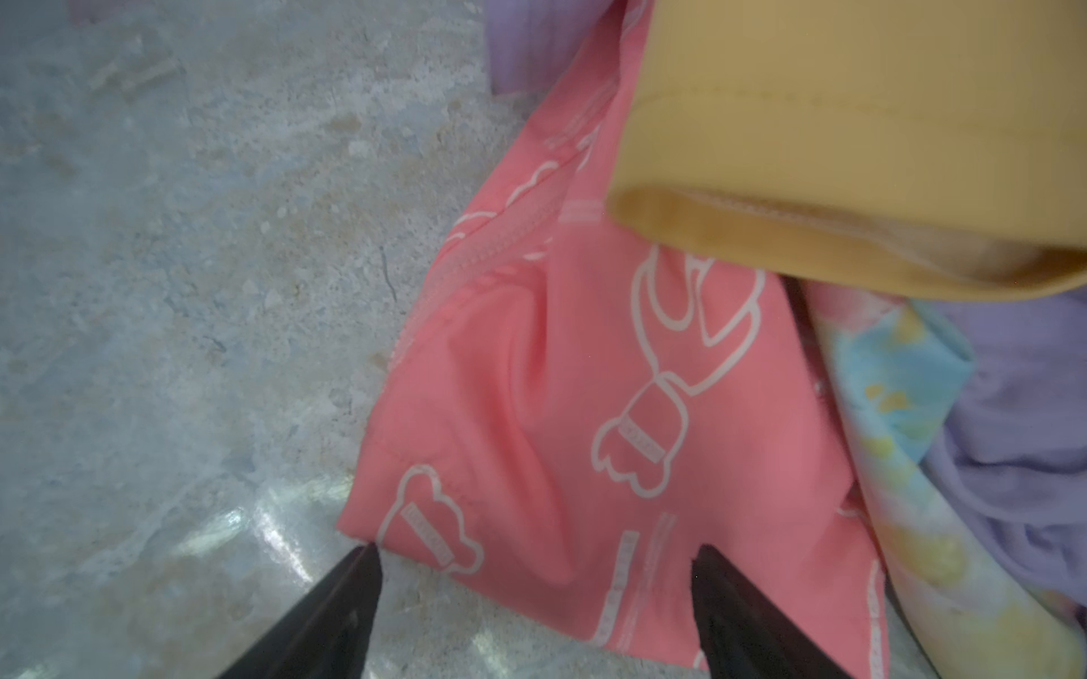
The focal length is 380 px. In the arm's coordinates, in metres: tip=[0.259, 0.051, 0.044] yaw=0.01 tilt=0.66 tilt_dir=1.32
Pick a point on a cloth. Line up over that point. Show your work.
Cloth: pixel (602, 420)
Where the gripper would land: (529, 562)
Offset right in the image ~ 0.014 m
Offset up in the image ~ 0.034 m
Image right, in the arm's axes = (cos(yaw), sin(yaw)) = (cos(0.01), sin(0.01)) = (1.000, 0.010)
Image up, in the arm's axes = (-sin(yaw), cos(yaw)) = (-0.010, 1.000)
Move = offset right * image right + offset up * image up = 0.014 * (1.000, 0.010) + 0.034 * (-0.010, 1.000) = (0.014, 0.034) m
New position = tip + move = (0.259, 0.051) + (0.014, 0.034) = (0.273, 0.085) m
Length of the move = sqrt(0.014**2 + 0.034**2) = 0.037 m
Already lined up (within 0.02 m)? 0.037 >= 0.02, so no
